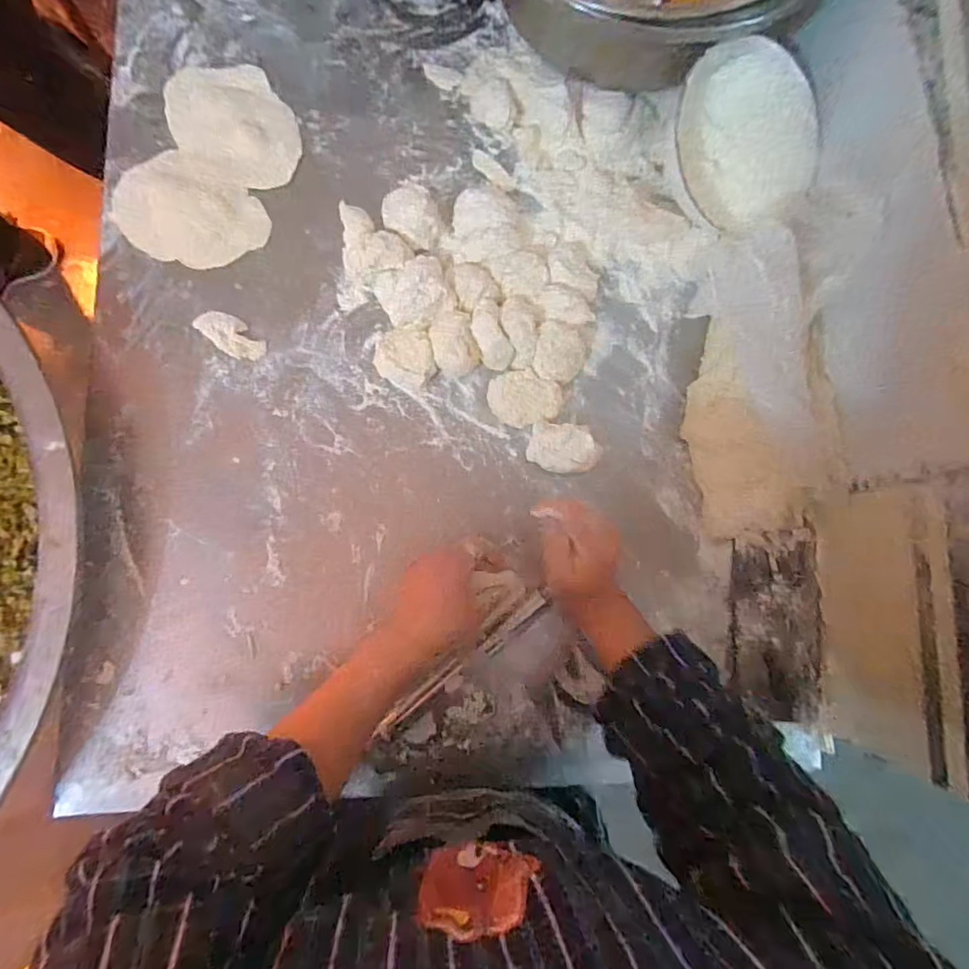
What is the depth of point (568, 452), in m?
0.505
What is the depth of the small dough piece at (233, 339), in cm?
49.8
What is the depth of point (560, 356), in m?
0.508
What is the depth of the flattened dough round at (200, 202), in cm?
51.4
